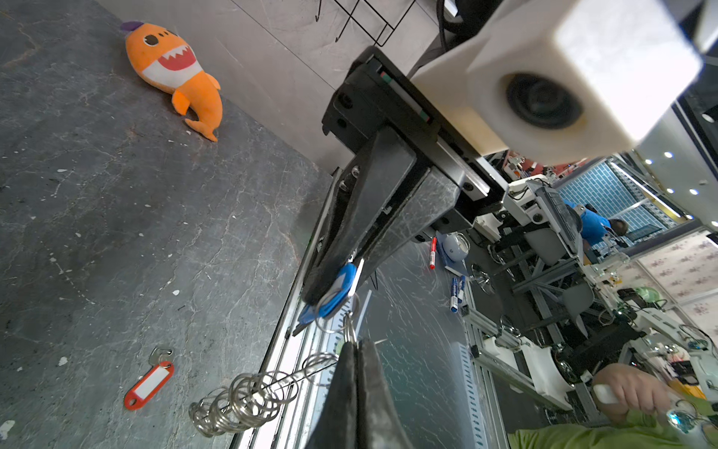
Input: Judging by the image, how wide do you think the orange shark plush at pixel (x=163, y=60) is?
Output: 9.3 cm
Input: Looking at this photo, is the red tag at pixel (x=146, y=388) or the orange shark plush at pixel (x=163, y=60) farther from where the picture was taken?
Output: the orange shark plush
